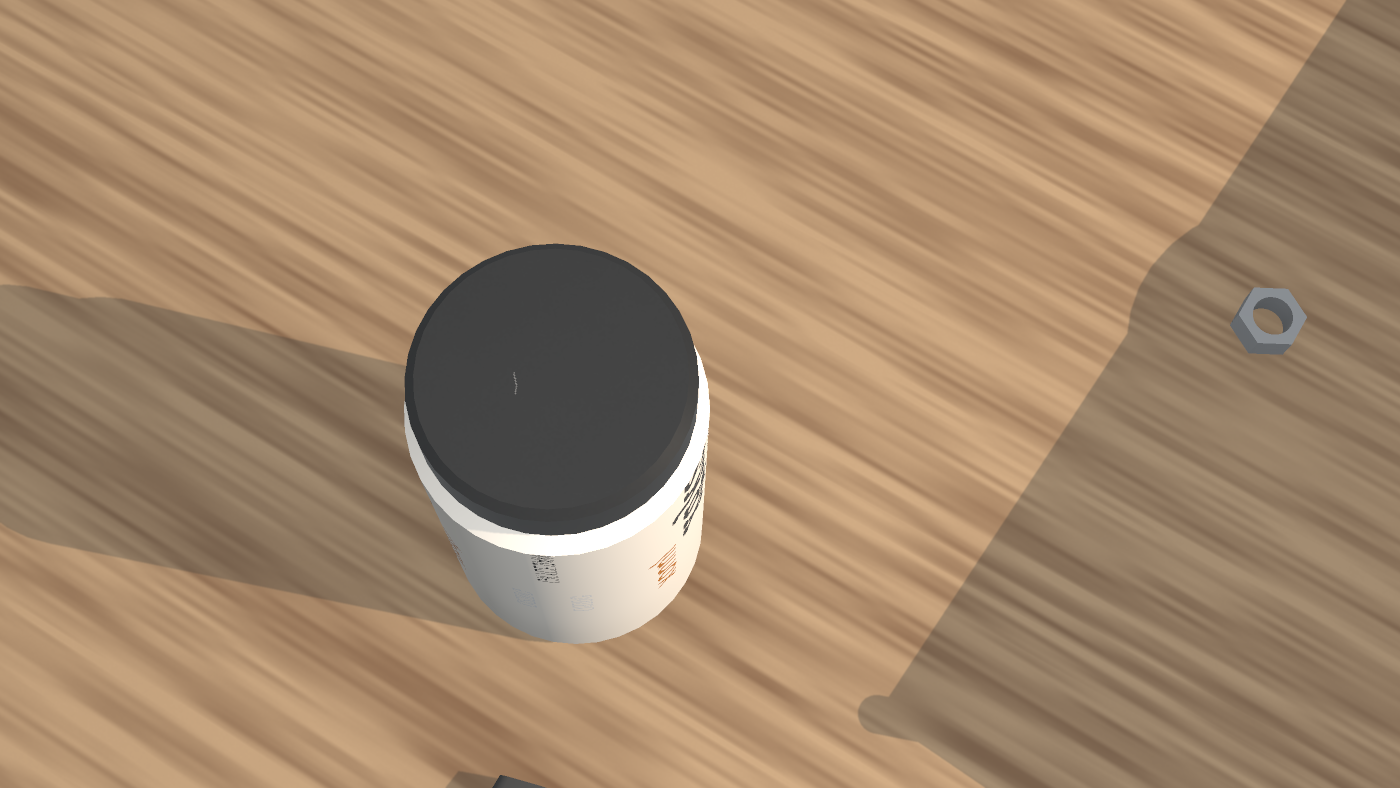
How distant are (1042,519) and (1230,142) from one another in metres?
0.126

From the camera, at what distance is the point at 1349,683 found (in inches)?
18.42

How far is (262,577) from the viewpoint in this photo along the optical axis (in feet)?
1.550

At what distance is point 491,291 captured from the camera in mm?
369

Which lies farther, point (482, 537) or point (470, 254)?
point (470, 254)

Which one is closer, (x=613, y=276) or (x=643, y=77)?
(x=613, y=276)

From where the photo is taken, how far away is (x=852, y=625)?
47.1 centimetres

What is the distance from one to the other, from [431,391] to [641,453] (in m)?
0.044

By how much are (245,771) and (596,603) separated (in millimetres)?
108

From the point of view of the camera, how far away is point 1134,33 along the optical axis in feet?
1.730

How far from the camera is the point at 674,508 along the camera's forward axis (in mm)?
381

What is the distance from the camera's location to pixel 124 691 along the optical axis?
0.462m

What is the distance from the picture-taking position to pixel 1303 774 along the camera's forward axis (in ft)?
1.510

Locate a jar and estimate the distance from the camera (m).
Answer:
[562, 438], 0.359 m

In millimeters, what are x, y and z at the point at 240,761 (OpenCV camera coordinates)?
(-115, 92, 457)

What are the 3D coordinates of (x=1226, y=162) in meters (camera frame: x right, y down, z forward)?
(0.149, -0.065, 0.515)

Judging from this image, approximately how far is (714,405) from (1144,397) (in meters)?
0.116
